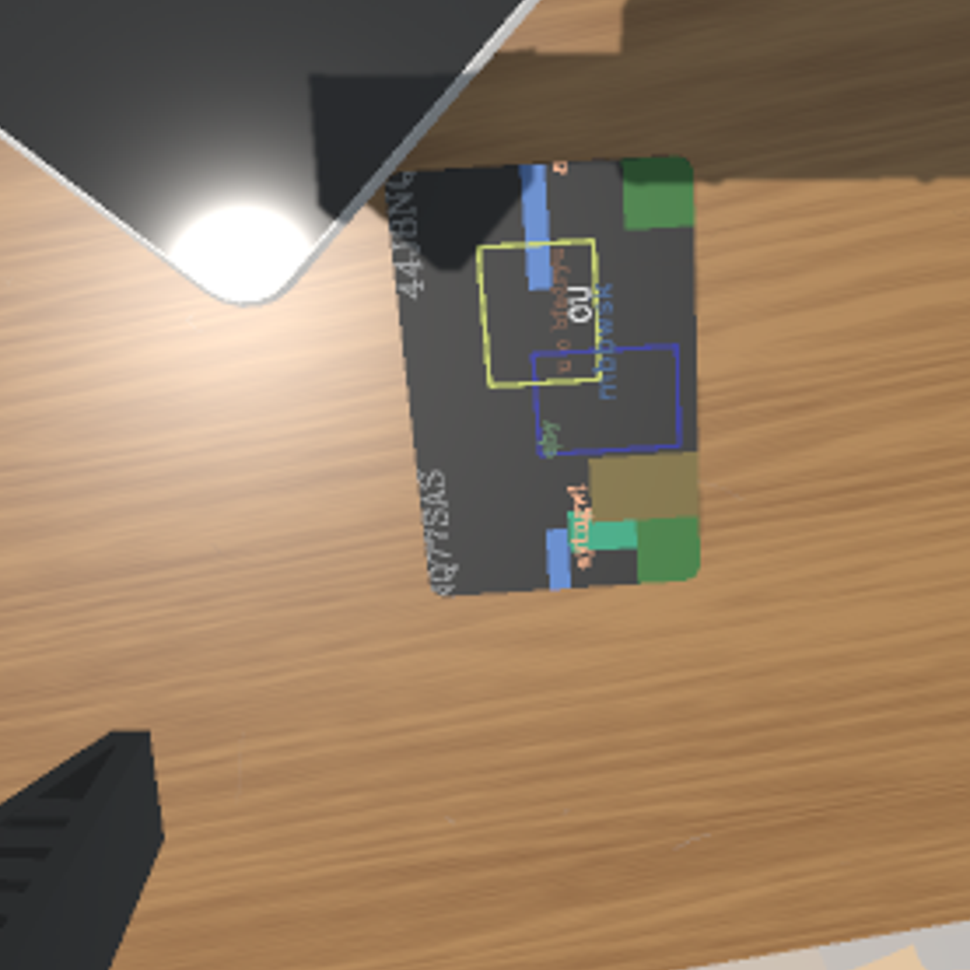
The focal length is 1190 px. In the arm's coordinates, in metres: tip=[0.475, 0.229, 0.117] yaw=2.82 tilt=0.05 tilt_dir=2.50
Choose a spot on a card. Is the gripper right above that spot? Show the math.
Card: pixel (551, 372)
Where the gripper would land: (554, 401)
Error right in the image ~ -0.001 m
Error up in the image ~ 0.006 m
Image right, in the arm's axes = (cos(yaw), sin(yaw)) = (cos(2.82), sin(2.82)) = (-0.949, 0.316)
Image up, in the arm's axes = (-sin(yaw), cos(yaw)) = (-0.316, -0.949)
Move = error right * image right + error up * image up = -0.001 * (-0.949, 0.316) + 0.006 * (-0.316, -0.949) = (-0.001, -0.006) m
Goal = tip + move = (0.475, 0.229) + (-0.001, -0.006) = (0.474, 0.223) m
Length of the move = sqrt((-0.001)**2 + (-0.006)**2) = 0.006 m
Lined up (within 0.02 m)? 0.006 < 0.02, so yes
